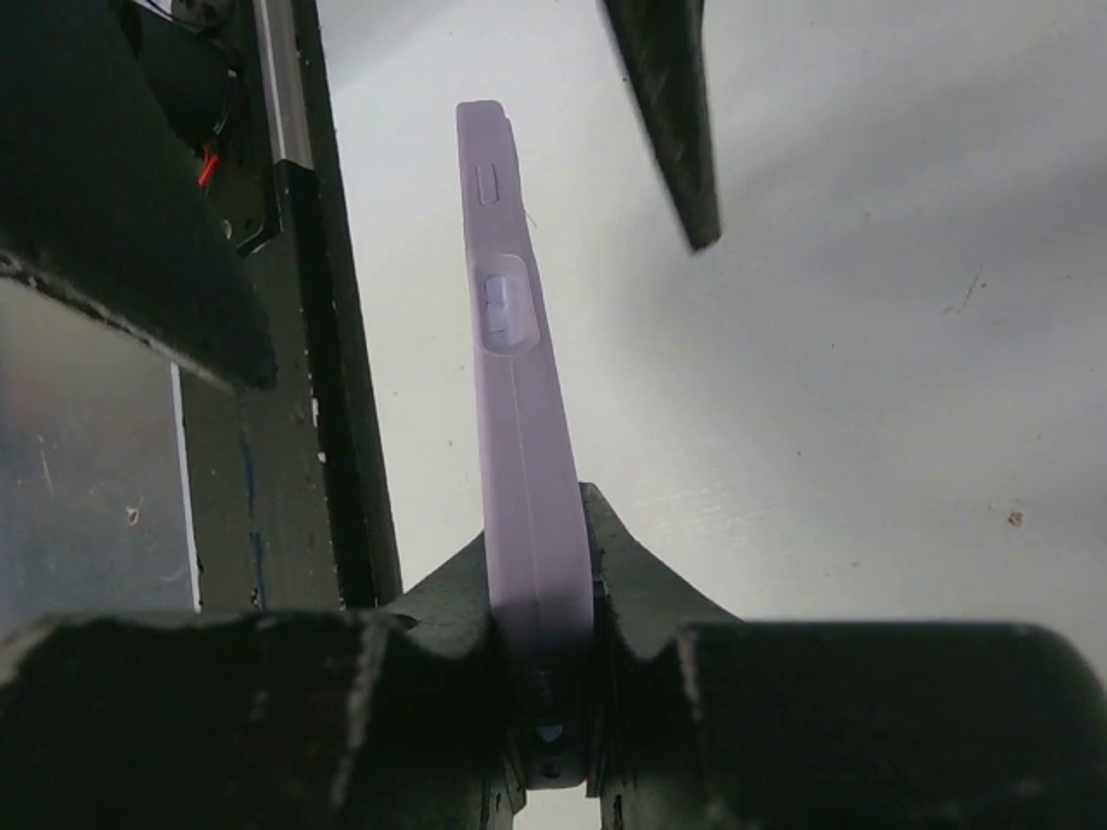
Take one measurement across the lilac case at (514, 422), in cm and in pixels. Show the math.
Real size ~ 1.2 cm
Opposite edges: (480, 425), (564, 418)
Size in the image = sqrt((564 - 480)**2 + (425 - 418)**2) = 84 px
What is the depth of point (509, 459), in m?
0.089
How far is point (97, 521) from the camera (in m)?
0.472
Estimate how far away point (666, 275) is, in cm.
25.9
